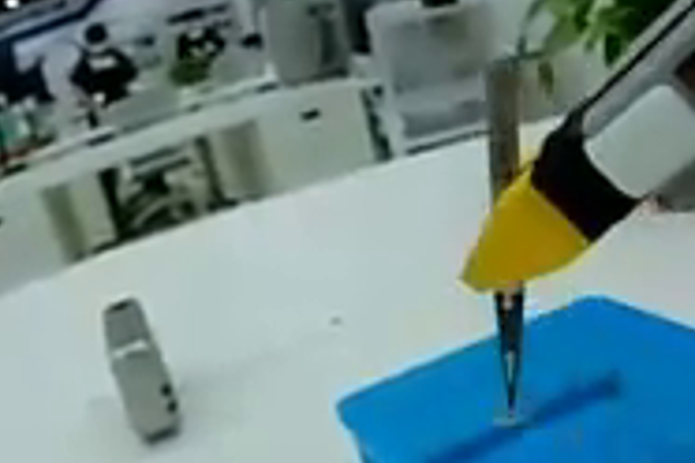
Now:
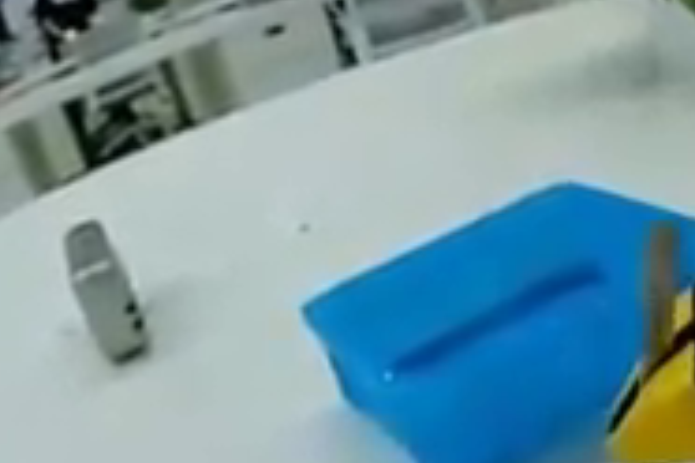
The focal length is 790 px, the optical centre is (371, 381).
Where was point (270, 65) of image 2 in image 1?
[305, 150]
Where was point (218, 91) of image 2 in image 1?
[252, 173]
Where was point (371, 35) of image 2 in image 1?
[407, 127]
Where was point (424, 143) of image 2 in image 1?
[457, 244]
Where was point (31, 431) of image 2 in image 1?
out of view
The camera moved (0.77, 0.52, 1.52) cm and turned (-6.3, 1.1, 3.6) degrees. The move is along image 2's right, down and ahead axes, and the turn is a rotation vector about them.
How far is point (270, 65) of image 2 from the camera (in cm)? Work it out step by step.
Match in image 1: (305, 150)
Lens distortion: too large to triangulate
Depth ≈ 260.8 cm
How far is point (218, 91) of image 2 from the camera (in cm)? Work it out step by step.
Match in image 1: (252, 173)
Lens distortion: too large to triangulate
Depth ≈ 280.1 cm
